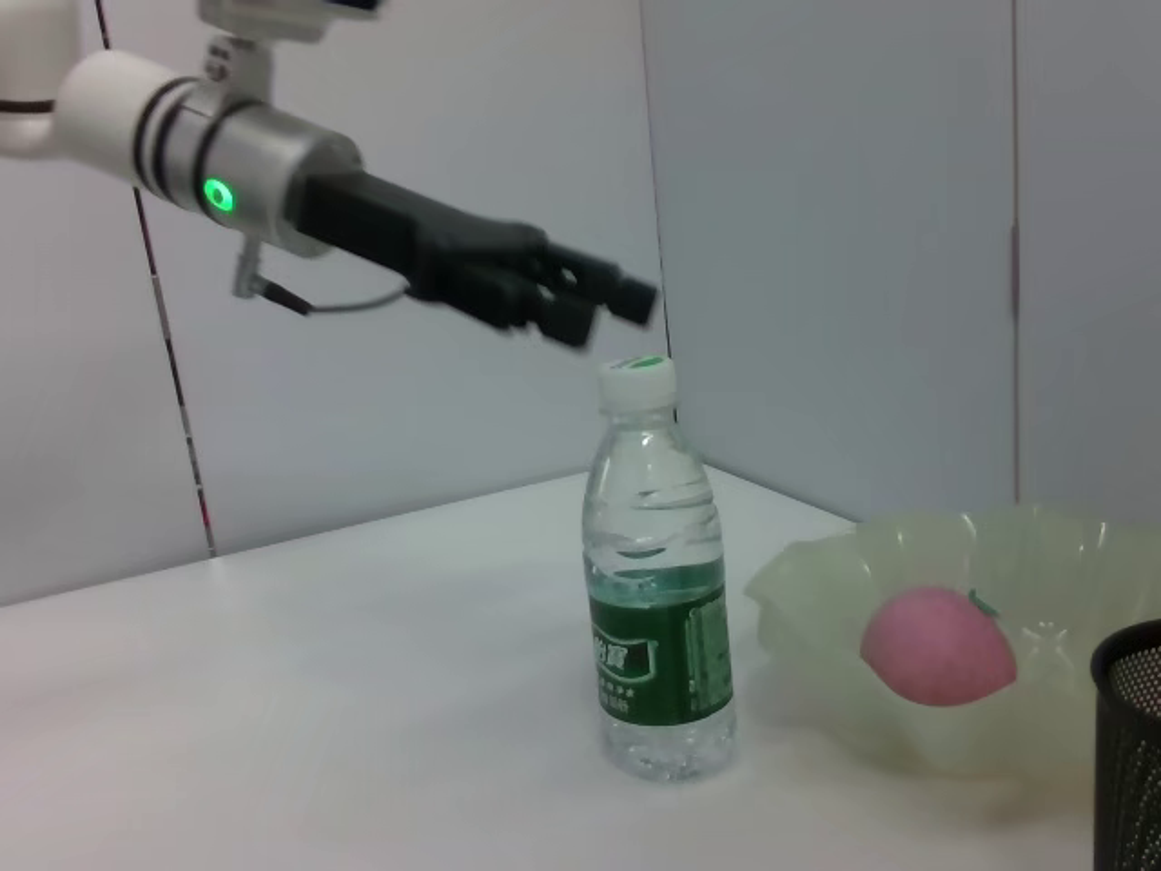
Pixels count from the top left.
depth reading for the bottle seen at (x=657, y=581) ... 44.7 cm.
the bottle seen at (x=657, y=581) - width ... 5.8 cm.
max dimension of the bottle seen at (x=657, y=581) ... 18.1 cm.
